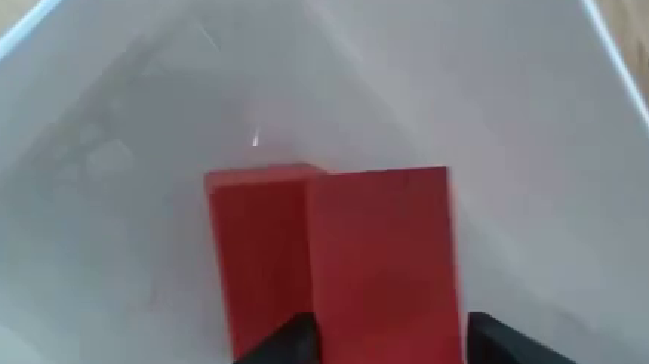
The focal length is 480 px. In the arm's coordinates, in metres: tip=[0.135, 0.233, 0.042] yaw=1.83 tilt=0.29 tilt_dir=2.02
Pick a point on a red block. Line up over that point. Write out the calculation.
Red block: at (382, 301)
Spot straight below the gripper: (394, 330)
Error right in the image ≈ -0.007 m
Error up in the image ≈ 0.012 m
Image right, in the arm's axes = (cos(yaw), sin(yaw)) = (cos(1.83), sin(1.83)) = (-0.256, 0.967)
Image up, in the arm's axes = (-sin(yaw), cos(yaw)) = (-0.967, -0.256)
Move = error right × image right + error up × image up = -0.007 × (-0.256, 0.967) + 0.012 × (-0.967, -0.256) = (-0.010, -0.010) m
New position = tip + move = (0.135, 0.233) + (-0.010, -0.010) = (0.125, 0.223) m
Length of the move = √((-0.010)² + (-0.010)²) = 0.014 m
Lined up to begin with (within 0.02 m)? 0.014 < 0.02, so yes
